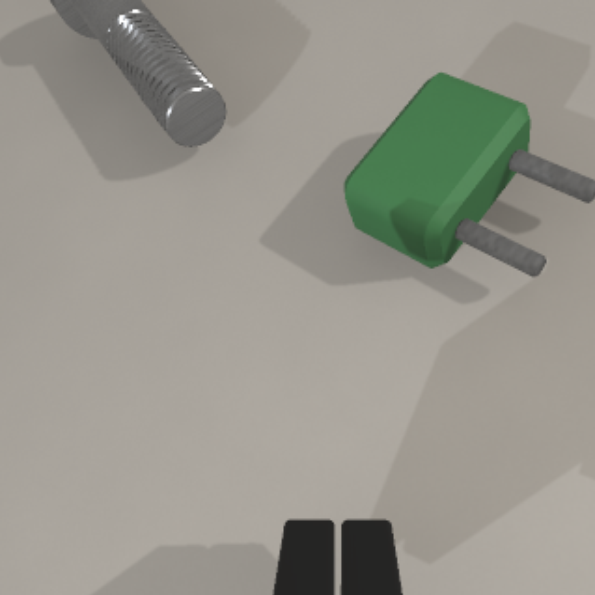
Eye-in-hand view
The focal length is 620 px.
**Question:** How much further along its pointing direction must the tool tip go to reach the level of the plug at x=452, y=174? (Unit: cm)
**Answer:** 3.7 cm.

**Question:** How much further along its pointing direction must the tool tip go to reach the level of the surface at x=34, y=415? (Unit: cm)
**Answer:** 4.5 cm.

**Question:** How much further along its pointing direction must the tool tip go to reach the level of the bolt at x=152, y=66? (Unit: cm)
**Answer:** 7.4 cm.

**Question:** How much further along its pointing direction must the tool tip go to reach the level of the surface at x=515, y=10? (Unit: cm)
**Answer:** 8.5 cm.

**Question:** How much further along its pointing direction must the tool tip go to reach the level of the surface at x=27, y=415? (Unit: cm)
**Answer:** 4.6 cm.

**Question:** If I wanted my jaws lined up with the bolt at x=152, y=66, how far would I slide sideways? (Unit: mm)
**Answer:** Left by 44 mm.

